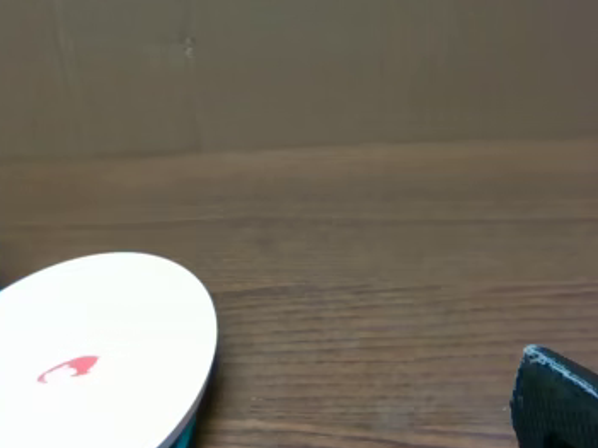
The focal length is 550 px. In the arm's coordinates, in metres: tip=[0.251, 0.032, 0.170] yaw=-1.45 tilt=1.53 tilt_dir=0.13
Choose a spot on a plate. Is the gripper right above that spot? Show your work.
Plate: at (92, 338)
Spot straight below the gripper: below the picture
Gap right in the picture ≈ -0.118 m
Gap up in the picture ≈ 0.196 m
Picture right, in the arm's axes = (cos(yaw), sin(yaw)) = (cos(-1.45), sin(-1.45)) = (0.121, -0.993)
Picture up, in the arm's axes = (-sin(yaw), cos(yaw)) = (0.993, 0.121)
Move = gap right * picture right + gap up * picture up = -0.118 * (0.121, -0.993) + 0.196 * (0.993, 0.121) = (0.180, 0.141) m
Target = tip + move = (0.251, 0.032) + (0.180, 0.141) = (0.431, 0.173) m
Distance to move = sqrt(0.180^2 + 0.141^2) = 0.229 m
Lined up (within 0.02 m)? 0.229 >= 0.02, so no
